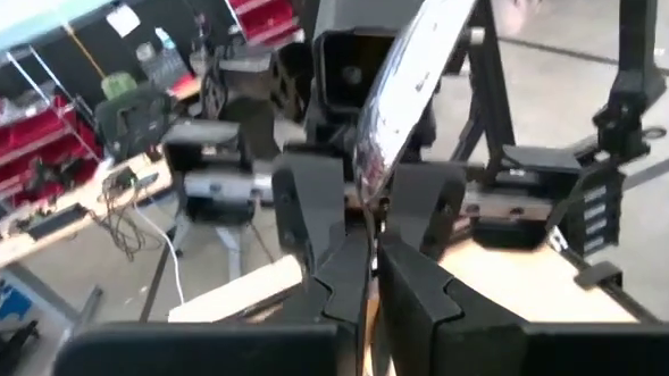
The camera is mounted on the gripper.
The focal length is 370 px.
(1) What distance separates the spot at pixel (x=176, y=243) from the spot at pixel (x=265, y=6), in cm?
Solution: Approx. 288.8 centimetres.
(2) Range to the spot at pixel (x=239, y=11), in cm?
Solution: Approx. 415.6 centimetres.
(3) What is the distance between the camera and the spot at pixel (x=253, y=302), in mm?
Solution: Approx. 768 millimetres.
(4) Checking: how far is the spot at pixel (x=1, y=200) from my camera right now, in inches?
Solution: Approx. 167.7 inches.
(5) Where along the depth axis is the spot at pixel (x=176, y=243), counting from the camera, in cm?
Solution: Approx. 289.0 centimetres.
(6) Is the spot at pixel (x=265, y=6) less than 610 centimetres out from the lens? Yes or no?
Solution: Yes.
